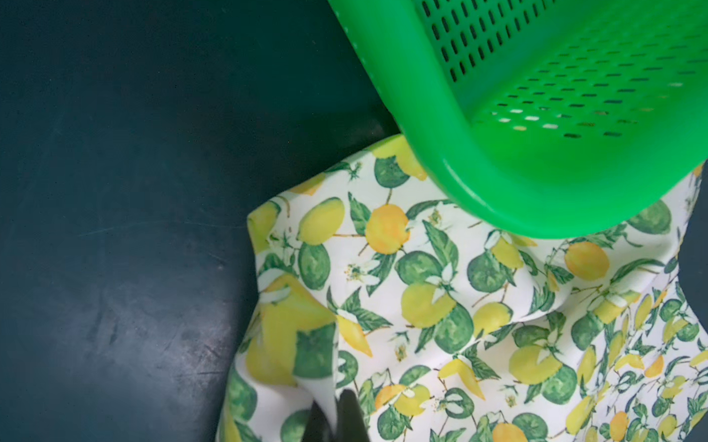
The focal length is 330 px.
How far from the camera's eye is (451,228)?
18.8cm

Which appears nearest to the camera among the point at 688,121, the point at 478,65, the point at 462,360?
the point at 688,121

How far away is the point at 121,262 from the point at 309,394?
0.118 metres

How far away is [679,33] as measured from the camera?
0.152m

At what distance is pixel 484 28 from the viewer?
17.9cm

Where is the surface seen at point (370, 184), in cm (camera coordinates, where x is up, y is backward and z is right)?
(1.7, -16.9, 0.8)

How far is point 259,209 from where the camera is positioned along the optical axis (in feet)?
0.532

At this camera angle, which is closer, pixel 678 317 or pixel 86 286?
pixel 86 286

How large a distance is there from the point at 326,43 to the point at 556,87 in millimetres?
110

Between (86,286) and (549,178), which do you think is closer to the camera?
(549,178)

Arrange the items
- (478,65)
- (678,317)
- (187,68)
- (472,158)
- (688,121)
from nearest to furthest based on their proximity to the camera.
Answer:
(472,158) → (688,121) → (187,68) → (478,65) → (678,317)

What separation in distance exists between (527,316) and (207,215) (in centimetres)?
19.0

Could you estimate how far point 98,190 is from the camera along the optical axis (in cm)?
14.6

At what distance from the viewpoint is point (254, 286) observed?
0.176m

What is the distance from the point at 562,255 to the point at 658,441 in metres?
0.199

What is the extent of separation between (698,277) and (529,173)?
26.3 centimetres

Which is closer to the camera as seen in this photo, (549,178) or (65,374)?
(549,178)

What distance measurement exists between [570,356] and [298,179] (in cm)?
18.5

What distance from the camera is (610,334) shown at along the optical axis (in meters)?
0.213

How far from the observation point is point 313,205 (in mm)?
161

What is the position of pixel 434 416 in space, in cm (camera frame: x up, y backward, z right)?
(-11.4, -21.0, 4.9)

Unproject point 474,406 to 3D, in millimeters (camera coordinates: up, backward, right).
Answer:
(-109, -213, 74)

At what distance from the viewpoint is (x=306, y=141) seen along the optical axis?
171 mm
